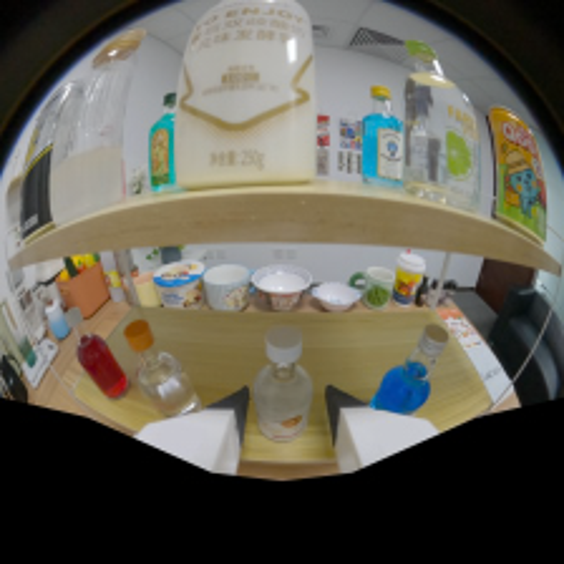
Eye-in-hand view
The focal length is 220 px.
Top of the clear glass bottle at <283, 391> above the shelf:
0.097 m
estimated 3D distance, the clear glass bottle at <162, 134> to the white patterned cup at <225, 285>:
0.387 m
